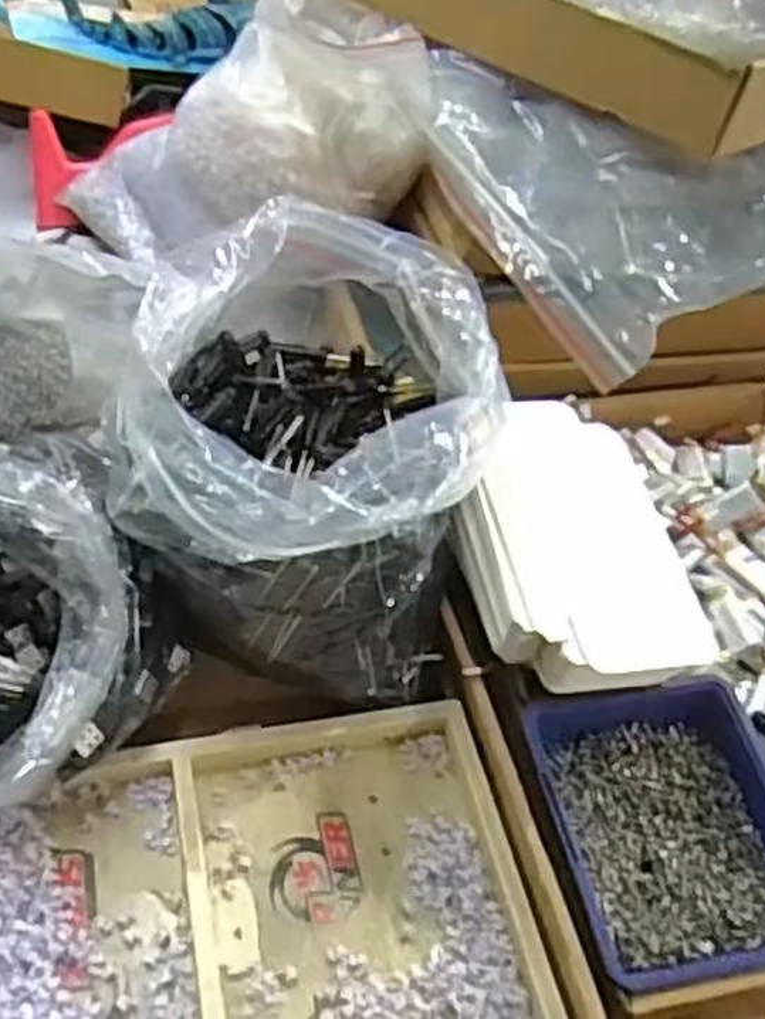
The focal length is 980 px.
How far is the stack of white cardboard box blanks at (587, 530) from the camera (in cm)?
54.2
